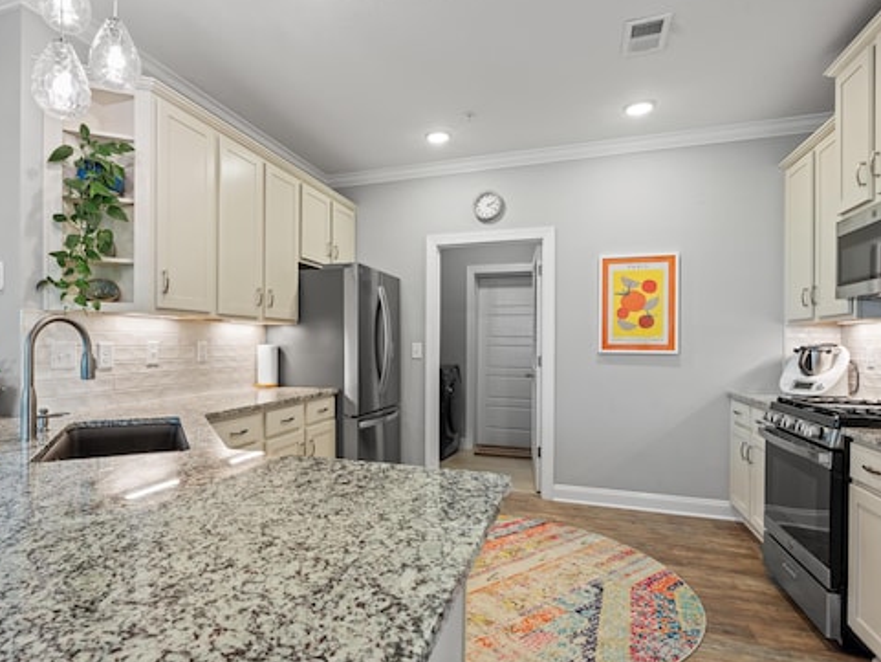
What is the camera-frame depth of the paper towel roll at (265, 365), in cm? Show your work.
Edge pixels: (267, 343), (266, 387)
Actual size across the line of sight ~ 29.6 cm
Apparent size = sqrt((267 - 266)**2 + (387 - 343)**2) = 44 px
Focal length ~ 520 px
Distance from the camera = focal length * actual size / apparent size = 520 * 29.6 / 44 = 349.8 cm
